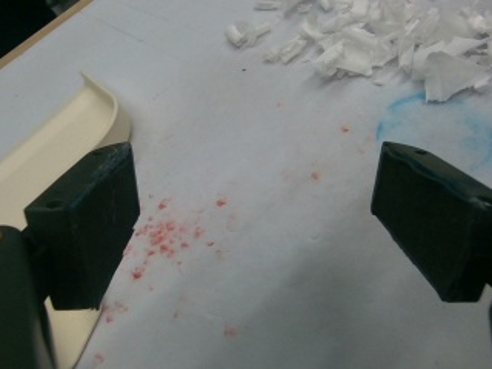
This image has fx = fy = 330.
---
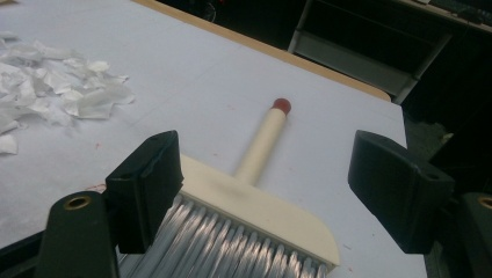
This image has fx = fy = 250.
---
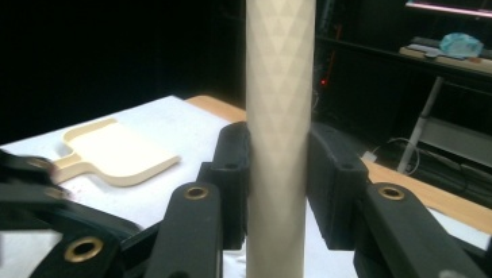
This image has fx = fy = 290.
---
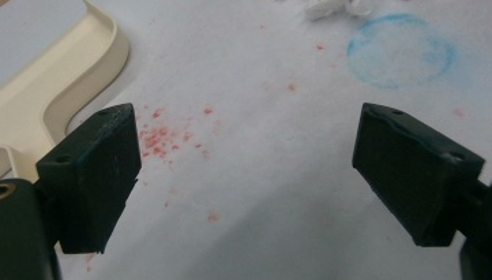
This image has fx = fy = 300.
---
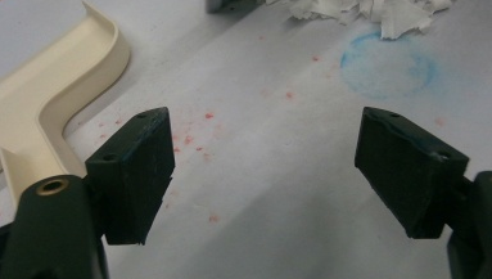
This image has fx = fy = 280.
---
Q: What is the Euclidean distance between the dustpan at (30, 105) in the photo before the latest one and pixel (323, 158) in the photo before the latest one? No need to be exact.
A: I get 21 cm.
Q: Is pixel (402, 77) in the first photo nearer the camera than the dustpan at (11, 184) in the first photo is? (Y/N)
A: Y
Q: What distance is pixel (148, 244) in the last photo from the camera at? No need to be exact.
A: The camera is 12 cm from pixel (148, 244) in the last photo.
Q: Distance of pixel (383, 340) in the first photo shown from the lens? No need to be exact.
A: It's about 11 cm away.
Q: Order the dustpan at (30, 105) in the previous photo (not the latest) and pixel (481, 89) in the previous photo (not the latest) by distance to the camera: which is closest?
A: Pixel (481, 89) in the previous photo (not the latest) is the nearer one.
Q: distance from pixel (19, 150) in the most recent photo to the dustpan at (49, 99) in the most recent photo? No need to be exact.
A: They're about 4 cm apart.
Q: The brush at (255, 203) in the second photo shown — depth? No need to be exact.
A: It's roughly 19 cm from the lens.
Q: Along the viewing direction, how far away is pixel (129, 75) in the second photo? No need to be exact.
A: Estimated at 30 cm.
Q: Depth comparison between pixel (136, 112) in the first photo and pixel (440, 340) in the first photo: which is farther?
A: Pixel (136, 112) in the first photo sits farther back.
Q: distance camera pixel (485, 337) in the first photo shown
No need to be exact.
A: 10 cm from the camera.
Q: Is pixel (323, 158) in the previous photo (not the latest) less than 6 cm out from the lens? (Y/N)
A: N
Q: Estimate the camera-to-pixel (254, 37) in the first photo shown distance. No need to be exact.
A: Pixel (254, 37) in the first photo shown sits about 23 cm away.
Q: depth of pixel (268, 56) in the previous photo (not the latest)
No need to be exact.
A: The camera is 17 cm from pixel (268, 56) in the previous photo (not the latest).
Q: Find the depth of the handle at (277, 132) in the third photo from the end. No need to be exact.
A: Maybe 9 cm.
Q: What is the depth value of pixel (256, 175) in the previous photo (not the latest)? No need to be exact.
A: Its depth is about 13 cm.
